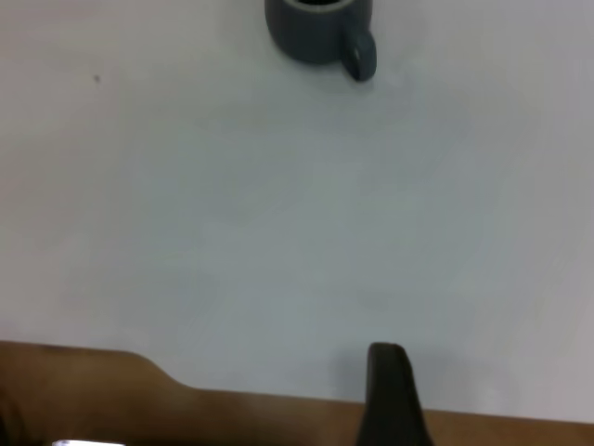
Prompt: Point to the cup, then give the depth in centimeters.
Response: column 313, row 32, 47 centimetres

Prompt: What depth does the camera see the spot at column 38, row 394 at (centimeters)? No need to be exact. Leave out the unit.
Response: 46

